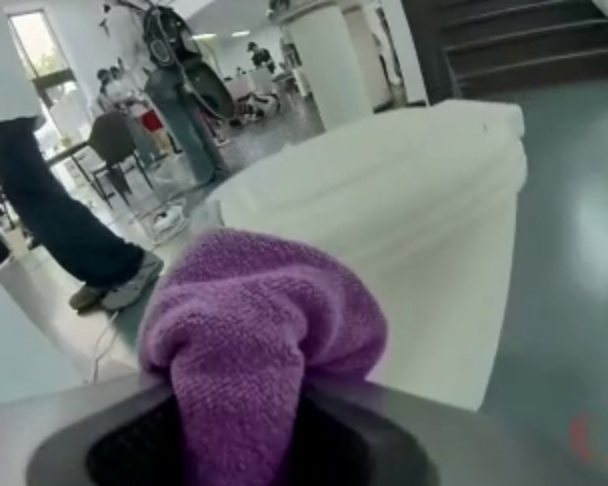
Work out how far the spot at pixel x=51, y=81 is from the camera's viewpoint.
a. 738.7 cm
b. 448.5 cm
b. 448.5 cm
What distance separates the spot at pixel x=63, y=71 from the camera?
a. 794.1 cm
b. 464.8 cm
b. 464.8 cm
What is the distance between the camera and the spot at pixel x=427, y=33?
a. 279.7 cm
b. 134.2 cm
b. 134.2 cm
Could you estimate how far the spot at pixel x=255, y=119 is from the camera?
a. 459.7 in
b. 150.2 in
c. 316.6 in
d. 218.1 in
b. 150.2 in
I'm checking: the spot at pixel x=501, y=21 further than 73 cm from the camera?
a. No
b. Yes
b. Yes
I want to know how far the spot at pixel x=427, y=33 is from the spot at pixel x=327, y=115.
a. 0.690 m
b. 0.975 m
a. 0.690 m
